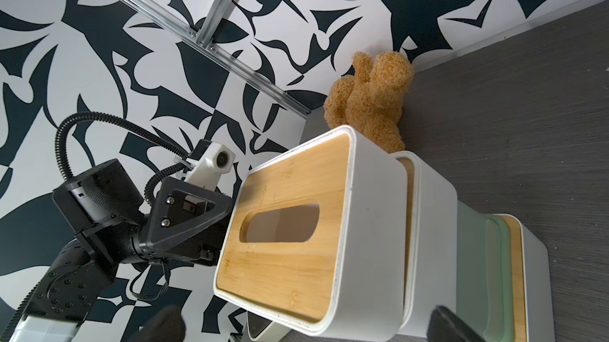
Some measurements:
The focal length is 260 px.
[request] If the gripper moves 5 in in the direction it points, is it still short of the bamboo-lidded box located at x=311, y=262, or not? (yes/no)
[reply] no
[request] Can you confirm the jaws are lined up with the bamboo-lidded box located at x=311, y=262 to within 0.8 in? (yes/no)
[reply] no
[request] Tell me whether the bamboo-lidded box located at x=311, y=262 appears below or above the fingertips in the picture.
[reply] above
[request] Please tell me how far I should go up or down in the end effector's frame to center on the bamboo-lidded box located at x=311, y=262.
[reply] 1.3 in down
